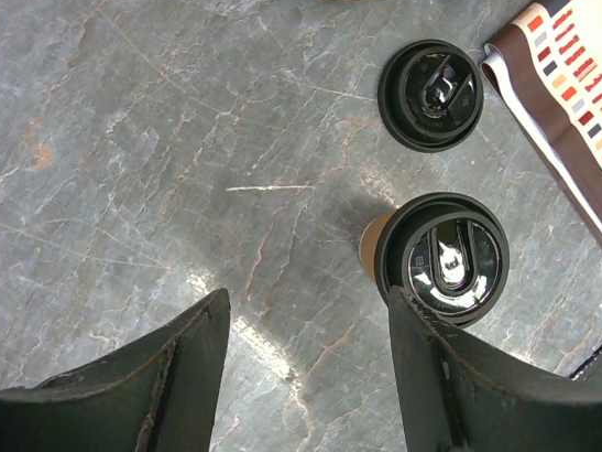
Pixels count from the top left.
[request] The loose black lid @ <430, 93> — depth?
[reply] roughly 13.4 in
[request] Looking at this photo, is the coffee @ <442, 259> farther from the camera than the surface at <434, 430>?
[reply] yes
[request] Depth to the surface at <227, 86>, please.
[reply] roughly 13.1 in
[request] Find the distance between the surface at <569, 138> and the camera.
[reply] roughly 14.8 in
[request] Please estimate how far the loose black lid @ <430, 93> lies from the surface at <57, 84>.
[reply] roughly 10.9 in
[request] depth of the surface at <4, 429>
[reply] roughly 1.8 in
